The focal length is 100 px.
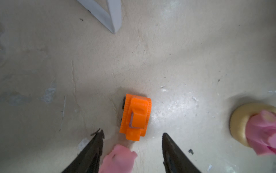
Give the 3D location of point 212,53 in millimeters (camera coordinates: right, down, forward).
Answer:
(99, -34, 119)

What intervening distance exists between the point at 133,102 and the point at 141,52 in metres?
0.056

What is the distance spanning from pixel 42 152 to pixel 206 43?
9.18 inches

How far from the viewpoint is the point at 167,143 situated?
7.7cm

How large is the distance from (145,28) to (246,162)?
21.6 cm

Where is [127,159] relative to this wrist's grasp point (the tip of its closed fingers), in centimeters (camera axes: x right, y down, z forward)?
(-0.5, 2.3, 0.7)

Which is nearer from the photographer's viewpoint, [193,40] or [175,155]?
[175,155]

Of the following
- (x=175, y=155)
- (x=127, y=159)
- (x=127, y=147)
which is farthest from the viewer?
(x=127, y=147)

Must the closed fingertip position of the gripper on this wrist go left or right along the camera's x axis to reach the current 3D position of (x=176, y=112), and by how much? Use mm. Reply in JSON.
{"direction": "right", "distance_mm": 56}

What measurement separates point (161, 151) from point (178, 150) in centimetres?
6.7

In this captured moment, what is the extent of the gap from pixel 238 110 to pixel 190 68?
0.081 m

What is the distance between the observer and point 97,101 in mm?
115

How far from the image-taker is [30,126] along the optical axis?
11.2cm

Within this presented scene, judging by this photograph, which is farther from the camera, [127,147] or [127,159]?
[127,147]

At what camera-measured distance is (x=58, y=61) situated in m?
0.109

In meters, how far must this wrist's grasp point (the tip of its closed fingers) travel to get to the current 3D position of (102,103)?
0.050

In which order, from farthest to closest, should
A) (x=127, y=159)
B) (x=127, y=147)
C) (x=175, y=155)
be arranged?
(x=127, y=147)
(x=127, y=159)
(x=175, y=155)

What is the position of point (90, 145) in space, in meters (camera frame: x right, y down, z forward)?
(-0.033, 0.045, 0.075)

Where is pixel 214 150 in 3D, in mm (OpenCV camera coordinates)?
(110, 85, 130)

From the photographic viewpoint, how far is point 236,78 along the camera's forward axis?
0.406ft

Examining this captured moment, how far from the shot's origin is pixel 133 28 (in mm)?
111

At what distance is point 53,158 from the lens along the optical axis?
11.7 cm

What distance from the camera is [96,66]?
112 mm

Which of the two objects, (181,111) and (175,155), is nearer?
(175,155)

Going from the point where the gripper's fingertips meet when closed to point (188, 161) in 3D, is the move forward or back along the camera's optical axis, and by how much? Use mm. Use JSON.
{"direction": "back", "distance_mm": 34}

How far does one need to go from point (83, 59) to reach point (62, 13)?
5.0 cm

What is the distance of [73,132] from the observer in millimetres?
116
